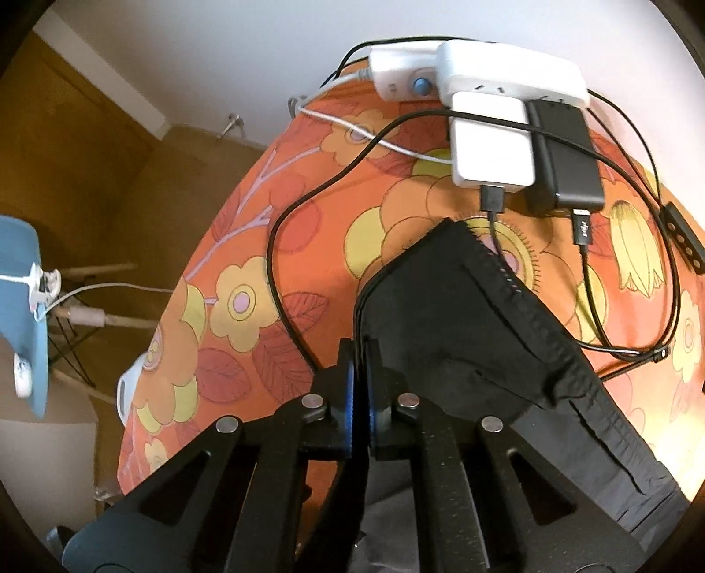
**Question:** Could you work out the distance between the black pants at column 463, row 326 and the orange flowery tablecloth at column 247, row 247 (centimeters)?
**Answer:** approx. 16.4 centimeters

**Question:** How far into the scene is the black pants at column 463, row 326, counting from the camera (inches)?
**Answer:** approx. 5.7 inches

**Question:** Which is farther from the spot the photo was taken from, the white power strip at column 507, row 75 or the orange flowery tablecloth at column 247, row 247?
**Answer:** the orange flowery tablecloth

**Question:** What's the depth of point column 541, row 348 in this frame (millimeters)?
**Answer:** approx. 127 millimeters

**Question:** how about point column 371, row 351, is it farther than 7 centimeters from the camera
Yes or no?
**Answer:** yes

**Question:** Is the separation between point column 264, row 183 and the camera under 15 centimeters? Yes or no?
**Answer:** no

